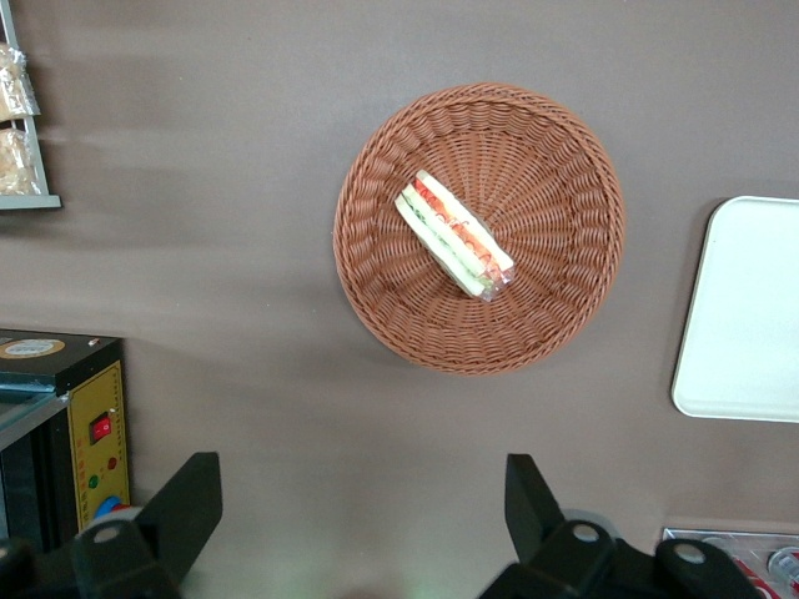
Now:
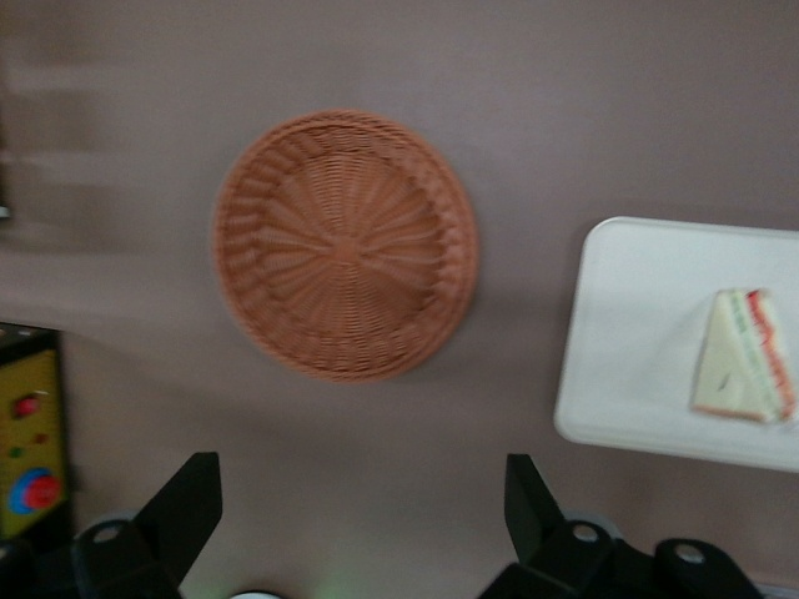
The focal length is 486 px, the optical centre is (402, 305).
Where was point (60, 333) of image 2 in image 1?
[124, 341]
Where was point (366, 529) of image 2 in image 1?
[473, 525]
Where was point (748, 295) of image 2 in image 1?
out of view
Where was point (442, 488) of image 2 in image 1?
[555, 475]
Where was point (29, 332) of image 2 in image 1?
[95, 342]
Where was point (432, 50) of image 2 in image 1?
[568, 22]
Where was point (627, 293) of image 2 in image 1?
[745, 270]
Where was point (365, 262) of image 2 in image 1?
hidden
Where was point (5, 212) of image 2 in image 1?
[56, 201]
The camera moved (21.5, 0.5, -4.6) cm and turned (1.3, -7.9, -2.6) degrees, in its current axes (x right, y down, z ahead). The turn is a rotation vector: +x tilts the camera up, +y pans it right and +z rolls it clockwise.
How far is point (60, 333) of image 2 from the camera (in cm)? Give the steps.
Match in image 1: (124, 341)
Lens distortion: small
Without the rotation = (124, 341) rotated by (-1.3, 7.9, 2.6) degrees = (205, 339)
Disparity in x = 205 - 60 = 145 px
Pixels from centre = 205 - 402 = -197 px
Depth = (focal length × move right - pixels from centre × move ahead) / disparity = (486 × 21.5 - (-197) × (-4.6)) / 145 = (10449 - 906.2) / 145 = 9542.8 / 145 = 65.8 cm
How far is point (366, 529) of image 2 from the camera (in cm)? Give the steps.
Match in image 1: (473, 525)
Lens distortion: small
Without the rotation = (473, 525) rotated by (-1.3, 7.9, 2.6) degrees = (534, 550)
Disparity in x = 534 - 366 = 168 px
Pixels from centre = 534 - 402 = 132 px
Depth = (focal length × move right - pixels from centre × move ahead) / disparity = (486 × 21.5 - 132 × (-4.6)) / 168 = (10449 - (-607.2)) / 168 = 11056.2 / 168 = 65.8 cm
